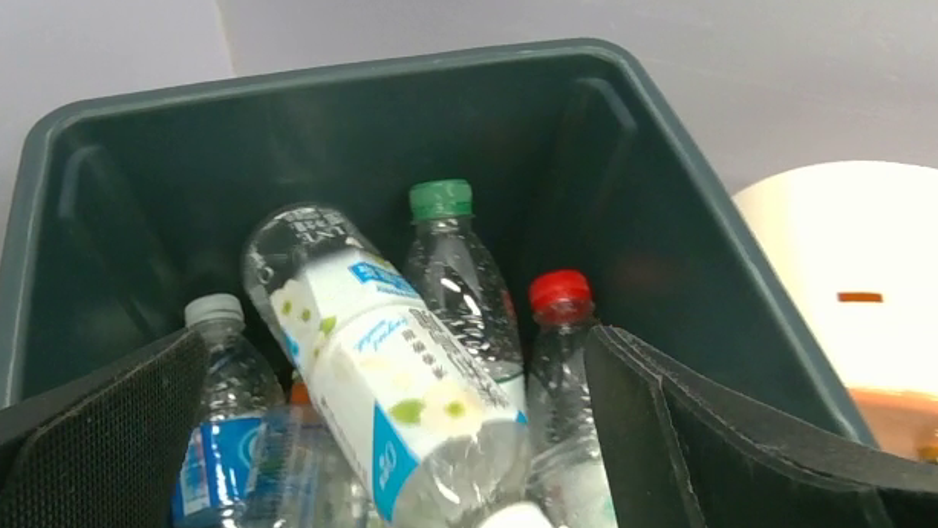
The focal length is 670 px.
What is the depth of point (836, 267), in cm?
38.4
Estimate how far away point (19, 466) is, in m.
0.080
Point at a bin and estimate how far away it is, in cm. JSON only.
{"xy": [156, 170], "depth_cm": 30.2}
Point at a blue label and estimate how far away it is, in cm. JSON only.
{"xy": [211, 488], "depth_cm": 31.1}
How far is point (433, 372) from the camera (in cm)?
23.4
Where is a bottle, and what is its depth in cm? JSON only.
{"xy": [427, 426], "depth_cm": 21.9}
